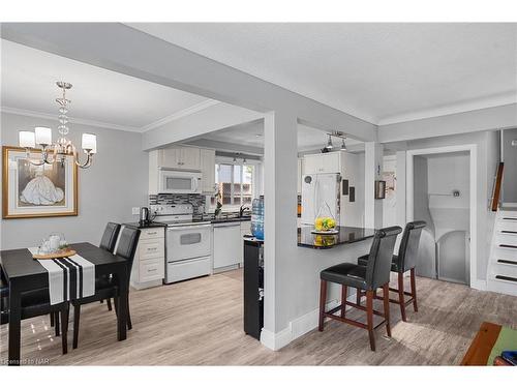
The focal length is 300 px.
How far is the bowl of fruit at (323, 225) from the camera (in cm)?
332.0
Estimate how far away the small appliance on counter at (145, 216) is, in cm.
458.2
